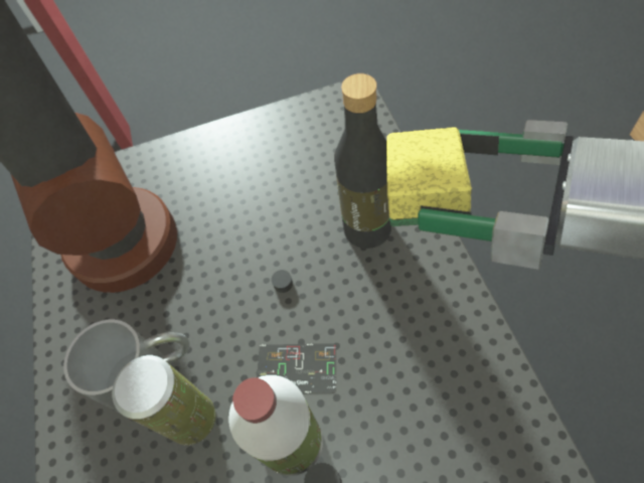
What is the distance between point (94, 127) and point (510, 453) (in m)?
0.547

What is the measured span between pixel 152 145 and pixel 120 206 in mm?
244

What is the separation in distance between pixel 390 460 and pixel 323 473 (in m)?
0.071

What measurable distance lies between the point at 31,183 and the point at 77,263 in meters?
0.152

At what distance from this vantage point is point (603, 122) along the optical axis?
1.602 meters

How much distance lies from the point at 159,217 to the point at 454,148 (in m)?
0.397

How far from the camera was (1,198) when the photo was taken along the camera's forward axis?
170.7cm

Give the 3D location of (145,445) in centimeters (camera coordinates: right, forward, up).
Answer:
(-18.4, 53.7, -21.2)

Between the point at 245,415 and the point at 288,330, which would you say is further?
the point at 288,330

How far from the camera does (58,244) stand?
20.92 inches

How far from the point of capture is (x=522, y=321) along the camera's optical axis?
1306mm

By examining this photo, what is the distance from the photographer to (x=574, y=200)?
315 mm

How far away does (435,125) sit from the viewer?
1669 mm

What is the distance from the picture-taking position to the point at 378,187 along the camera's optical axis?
0.529m

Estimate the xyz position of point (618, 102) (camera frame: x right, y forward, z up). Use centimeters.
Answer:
(94.1, 163.7, 44.2)

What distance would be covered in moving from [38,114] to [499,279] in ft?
3.909

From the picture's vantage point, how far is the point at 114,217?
21.48 inches

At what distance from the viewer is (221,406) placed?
0.550 meters

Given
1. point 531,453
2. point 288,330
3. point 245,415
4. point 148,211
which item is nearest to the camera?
point 245,415

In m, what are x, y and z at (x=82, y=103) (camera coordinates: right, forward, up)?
(-0.887, 1.906, 0.511)

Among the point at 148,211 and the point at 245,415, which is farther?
the point at 148,211

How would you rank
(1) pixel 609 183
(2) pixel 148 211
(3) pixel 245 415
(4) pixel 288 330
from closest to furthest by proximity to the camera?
(1) pixel 609 183, (3) pixel 245 415, (4) pixel 288 330, (2) pixel 148 211

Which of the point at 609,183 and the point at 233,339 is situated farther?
the point at 233,339
